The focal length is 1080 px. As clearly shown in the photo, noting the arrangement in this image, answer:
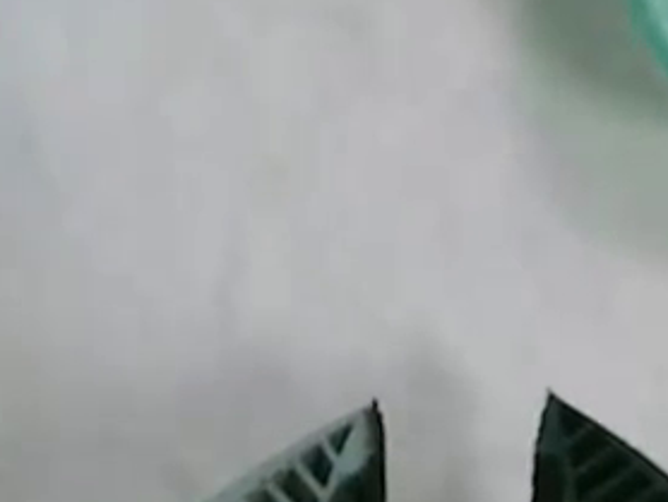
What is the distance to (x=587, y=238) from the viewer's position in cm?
17.7

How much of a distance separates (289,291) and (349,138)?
2.8cm

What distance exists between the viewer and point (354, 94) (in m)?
0.186

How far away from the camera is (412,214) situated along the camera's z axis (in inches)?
7.17

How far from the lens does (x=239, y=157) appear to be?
7.42 inches

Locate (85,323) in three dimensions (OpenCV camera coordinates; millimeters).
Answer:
(-42, 12, 190)

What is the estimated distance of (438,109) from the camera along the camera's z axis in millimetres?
183

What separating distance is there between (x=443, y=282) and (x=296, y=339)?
2.6cm

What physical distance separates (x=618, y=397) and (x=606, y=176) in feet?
0.120

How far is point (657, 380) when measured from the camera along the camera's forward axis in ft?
0.565

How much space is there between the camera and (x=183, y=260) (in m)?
0.188

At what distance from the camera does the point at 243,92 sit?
19.0 cm

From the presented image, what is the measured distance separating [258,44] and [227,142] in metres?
0.018

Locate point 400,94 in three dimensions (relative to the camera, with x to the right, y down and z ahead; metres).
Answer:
(0.011, -0.027, 0.185)

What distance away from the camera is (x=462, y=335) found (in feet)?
0.586

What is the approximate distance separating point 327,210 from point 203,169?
0.075 ft

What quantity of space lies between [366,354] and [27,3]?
8.7 cm

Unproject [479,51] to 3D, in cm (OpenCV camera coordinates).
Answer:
(2.5, -3.4, 18.3)
